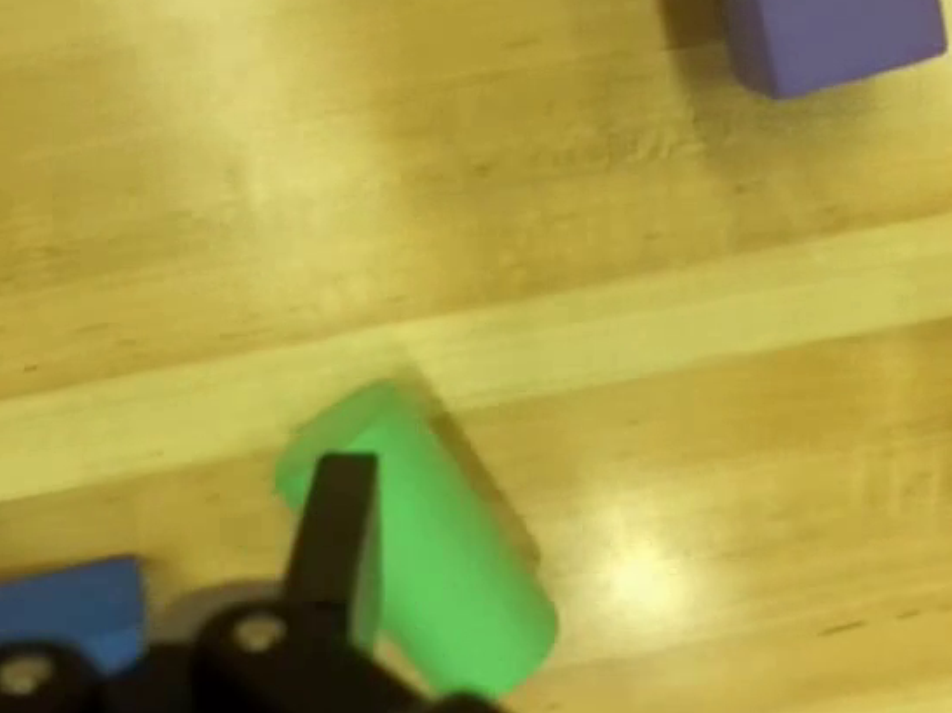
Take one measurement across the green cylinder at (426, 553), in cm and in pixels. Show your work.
True size ≈ 8.0 cm
Edge pixels: (321, 413), (521, 680)
Size in pixels = √((521 - 321)² + (680 - 413)²) = 334 px
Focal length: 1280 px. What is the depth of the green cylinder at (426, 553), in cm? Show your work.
Distance = focal length × true size / size in pixels = 1280 × 8.0 / 334 = 30.7 cm
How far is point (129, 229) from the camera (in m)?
0.306
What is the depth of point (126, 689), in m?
0.113
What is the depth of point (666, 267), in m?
0.315
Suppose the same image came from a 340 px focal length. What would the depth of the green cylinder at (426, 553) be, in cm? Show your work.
Distance = focal length × true size / size in pixels = 340 × 8.0 / 334 = 8.1 cm
